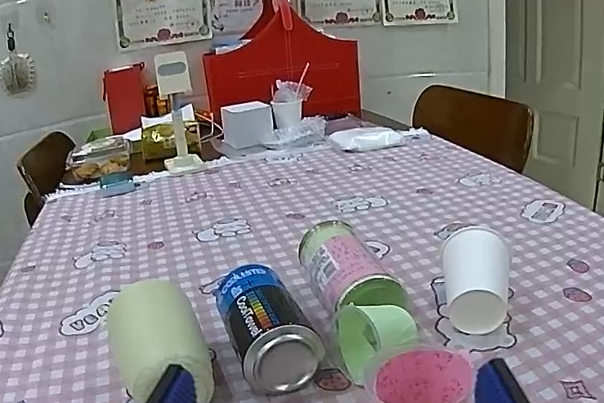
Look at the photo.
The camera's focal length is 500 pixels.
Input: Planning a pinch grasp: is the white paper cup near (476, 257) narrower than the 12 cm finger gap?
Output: yes
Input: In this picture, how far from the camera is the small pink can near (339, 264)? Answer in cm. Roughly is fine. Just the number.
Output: 44
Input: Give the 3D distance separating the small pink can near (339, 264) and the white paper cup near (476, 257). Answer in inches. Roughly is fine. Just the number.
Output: 5
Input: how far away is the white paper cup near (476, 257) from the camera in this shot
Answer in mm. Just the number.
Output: 446
